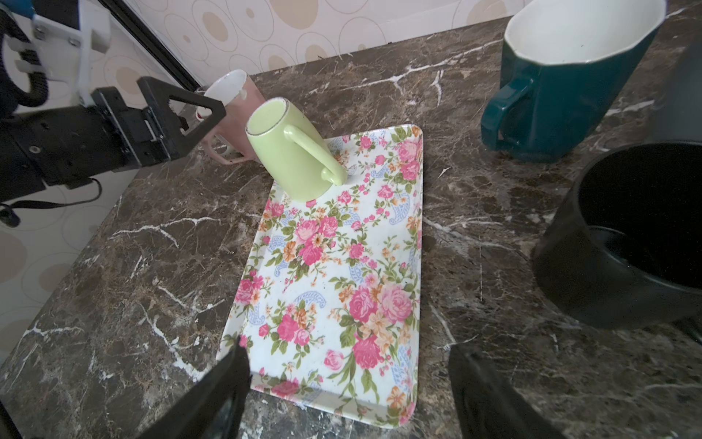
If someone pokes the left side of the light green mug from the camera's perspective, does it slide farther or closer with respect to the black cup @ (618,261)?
Closer.
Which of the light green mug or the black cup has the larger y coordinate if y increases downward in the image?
The black cup.
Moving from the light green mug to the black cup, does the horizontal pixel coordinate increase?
Yes.
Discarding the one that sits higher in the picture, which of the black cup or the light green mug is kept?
The black cup.
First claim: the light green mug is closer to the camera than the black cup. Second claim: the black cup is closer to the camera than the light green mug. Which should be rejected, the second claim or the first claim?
The first claim.
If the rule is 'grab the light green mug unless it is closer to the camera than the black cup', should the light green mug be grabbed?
Yes.
